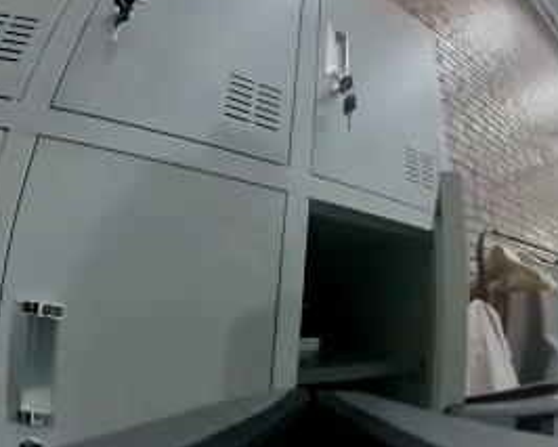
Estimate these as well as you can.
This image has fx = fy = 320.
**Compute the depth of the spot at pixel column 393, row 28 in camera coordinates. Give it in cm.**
52.2 centimeters

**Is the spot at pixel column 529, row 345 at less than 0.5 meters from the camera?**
no

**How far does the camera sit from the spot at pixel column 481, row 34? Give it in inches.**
51.4 inches

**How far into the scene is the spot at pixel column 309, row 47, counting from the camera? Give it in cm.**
41.2 centimeters

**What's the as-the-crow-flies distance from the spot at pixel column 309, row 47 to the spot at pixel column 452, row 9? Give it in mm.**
1359 millimeters

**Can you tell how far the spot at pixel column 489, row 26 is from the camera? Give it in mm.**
1378 millimeters

